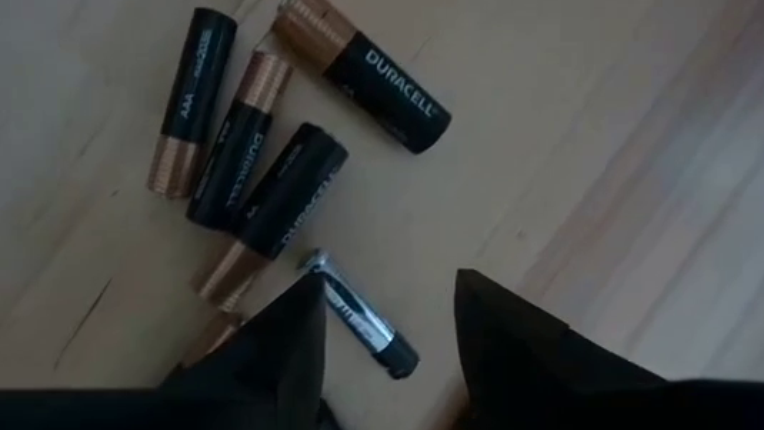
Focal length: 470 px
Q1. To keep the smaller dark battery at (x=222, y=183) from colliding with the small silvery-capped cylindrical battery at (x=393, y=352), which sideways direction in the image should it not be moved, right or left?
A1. Right

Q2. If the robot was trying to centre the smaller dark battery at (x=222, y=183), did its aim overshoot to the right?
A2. Yes

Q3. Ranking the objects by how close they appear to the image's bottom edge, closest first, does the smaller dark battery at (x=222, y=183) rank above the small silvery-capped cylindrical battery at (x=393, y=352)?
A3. No

